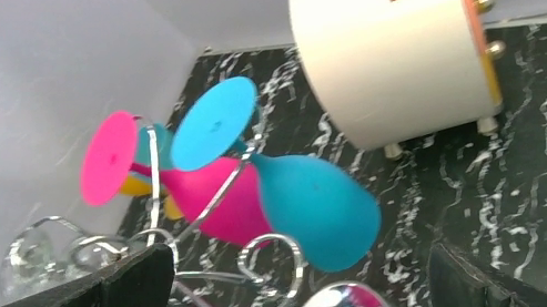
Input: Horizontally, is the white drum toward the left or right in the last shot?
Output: right
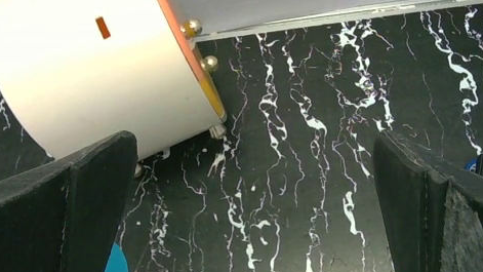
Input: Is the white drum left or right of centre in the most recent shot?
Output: left
